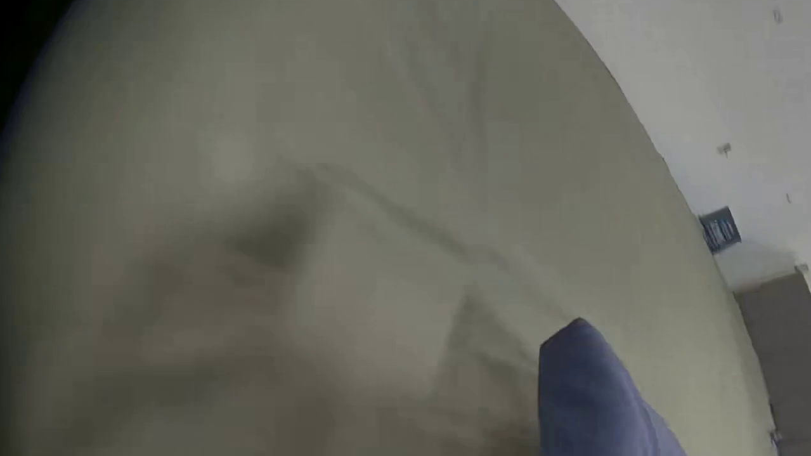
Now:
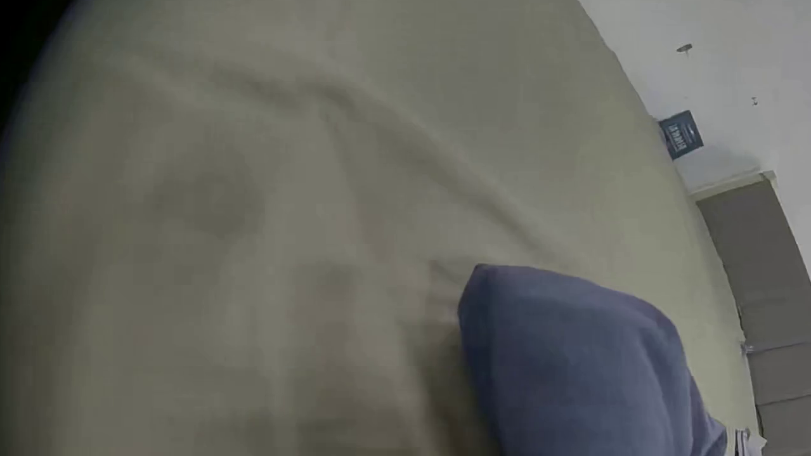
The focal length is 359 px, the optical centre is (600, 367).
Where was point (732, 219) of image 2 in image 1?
[766, 312]
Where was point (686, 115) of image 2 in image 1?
[725, 211]
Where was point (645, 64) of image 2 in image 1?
[689, 165]
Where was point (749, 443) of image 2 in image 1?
out of view
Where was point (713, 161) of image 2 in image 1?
[750, 255]
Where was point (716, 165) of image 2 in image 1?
[753, 259]
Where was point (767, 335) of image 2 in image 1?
[796, 423]
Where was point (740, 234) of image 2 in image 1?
[774, 327]
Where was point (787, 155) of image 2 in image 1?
out of view
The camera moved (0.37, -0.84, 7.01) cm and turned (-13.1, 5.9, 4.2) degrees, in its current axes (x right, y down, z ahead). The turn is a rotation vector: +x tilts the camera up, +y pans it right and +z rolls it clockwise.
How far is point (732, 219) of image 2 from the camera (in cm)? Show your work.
Match in image 1: (766, 312)
Lens distortion: too large to triangulate
Depth: about 114.0 cm
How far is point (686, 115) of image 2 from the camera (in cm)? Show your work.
Match in image 1: (725, 211)
Lens distortion: too large to triangulate
Depth: about 93.3 cm
